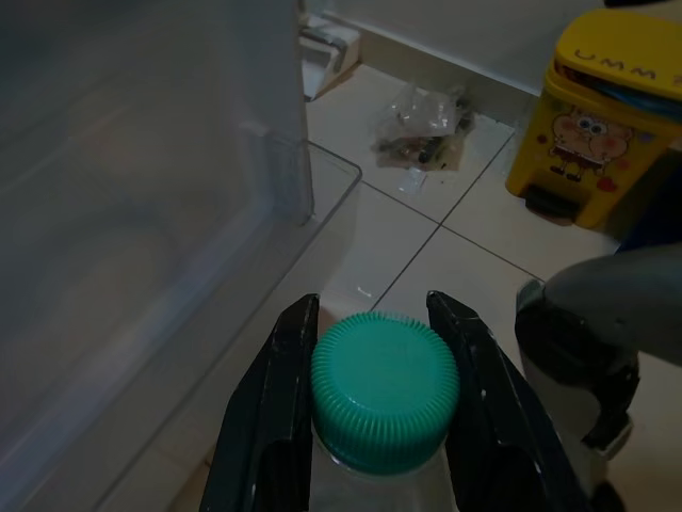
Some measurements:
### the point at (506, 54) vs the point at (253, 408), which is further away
the point at (506, 54)

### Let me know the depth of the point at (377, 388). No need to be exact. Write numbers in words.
seventy-three millimetres

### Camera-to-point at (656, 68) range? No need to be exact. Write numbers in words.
six hundred twelve millimetres

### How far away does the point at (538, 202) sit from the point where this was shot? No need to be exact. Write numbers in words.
eight hundred fifteen millimetres

